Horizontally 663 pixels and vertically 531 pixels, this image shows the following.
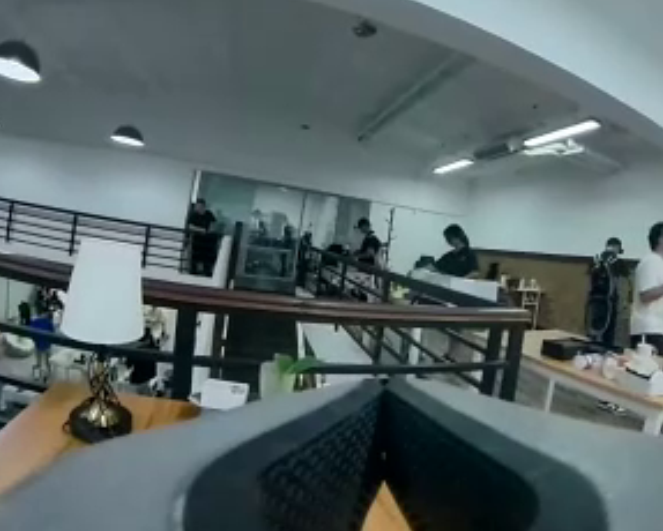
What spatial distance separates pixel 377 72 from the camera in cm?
405.6

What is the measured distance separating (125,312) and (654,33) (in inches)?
126.62

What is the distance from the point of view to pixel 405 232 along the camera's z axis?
5.892m

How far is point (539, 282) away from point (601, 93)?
4242 millimetres

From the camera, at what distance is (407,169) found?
5.878 metres

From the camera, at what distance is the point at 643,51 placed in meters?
1.430

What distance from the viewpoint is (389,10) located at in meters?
1.173

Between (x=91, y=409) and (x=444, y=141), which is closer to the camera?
(x=91, y=409)

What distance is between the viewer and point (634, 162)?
3593 millimetres

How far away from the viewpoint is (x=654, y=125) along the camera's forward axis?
1.489 meters

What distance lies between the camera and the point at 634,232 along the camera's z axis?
361.9 cm

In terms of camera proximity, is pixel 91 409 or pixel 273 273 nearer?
pixel 91 409

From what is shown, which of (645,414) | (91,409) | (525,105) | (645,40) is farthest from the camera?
(525,105)

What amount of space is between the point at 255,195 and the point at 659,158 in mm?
6168

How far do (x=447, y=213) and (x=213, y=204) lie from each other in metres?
4.049

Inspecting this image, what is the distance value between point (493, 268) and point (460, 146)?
229.2 centimetres

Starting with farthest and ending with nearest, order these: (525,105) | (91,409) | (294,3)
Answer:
(525,105) → (294,3) → (91,409)

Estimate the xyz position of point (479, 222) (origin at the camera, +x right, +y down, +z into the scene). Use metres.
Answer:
(2.802, -0.777, 6.218)

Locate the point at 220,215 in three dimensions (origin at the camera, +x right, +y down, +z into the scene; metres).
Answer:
(-1.866, -0.800, 5.797)

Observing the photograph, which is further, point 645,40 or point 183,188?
point 183,188

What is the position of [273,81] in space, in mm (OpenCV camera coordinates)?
(-898, -2611, 4631)

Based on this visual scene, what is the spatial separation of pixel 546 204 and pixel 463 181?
1.606m

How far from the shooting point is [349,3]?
117.0 cm
